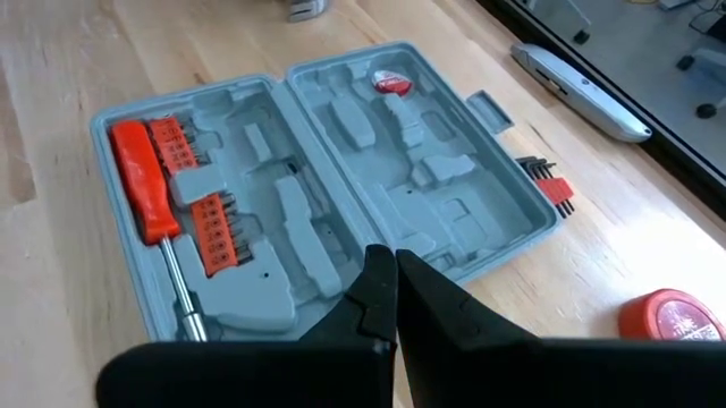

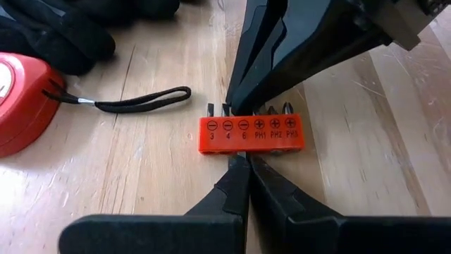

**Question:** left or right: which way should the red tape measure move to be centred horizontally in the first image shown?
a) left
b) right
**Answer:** a

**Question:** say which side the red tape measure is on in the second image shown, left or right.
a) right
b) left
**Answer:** b

